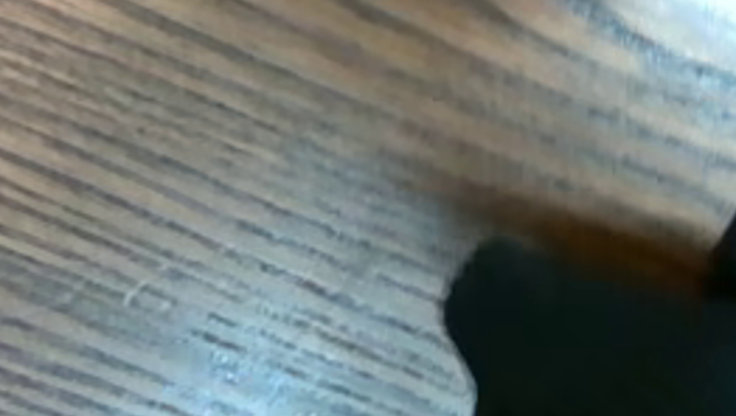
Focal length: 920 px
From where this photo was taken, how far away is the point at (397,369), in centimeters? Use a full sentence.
The point at (397,369) has a depth from the camera of 13.0 centimetres.
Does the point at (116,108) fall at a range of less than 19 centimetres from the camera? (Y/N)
Y.
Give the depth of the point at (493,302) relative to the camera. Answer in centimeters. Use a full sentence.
The distance between the lens and the point at (493,302) is 12.4 centimetres.
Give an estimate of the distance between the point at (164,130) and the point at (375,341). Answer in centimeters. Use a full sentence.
Between the point at (164,130) and the point at (375,341), the distance is 4.0 centimetres.
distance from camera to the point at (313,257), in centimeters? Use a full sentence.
The point at (313,257) has a depth from the camera of 12.7 centimetres.
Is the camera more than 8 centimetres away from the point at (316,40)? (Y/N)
Y.
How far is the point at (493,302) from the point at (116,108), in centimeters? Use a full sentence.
The straight-line distance between the point at (493,302) and the point at (116,108) is 5.5 centimetres.
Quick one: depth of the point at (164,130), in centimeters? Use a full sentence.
The point at (164,130) appears at a camera distance of 12.4 centimetres.
